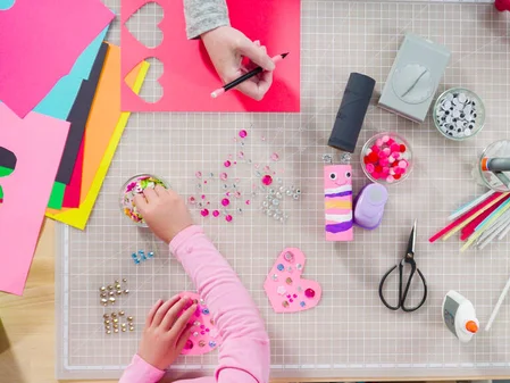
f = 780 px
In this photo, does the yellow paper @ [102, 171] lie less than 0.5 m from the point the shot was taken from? no
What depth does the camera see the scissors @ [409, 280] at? The distance between the lens and the scissors @ [409, 280] is 112.4 cm.
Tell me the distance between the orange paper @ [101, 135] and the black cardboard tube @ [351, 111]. The vector from the orange paper @ [101, 135] to the black cardboard tube @ [351, 111] has a length of 36.1 cm.
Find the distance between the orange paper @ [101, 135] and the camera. From the lens, the orange paper @ [101, 135] is about 112.4 cm away.
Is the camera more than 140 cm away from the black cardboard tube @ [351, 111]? no
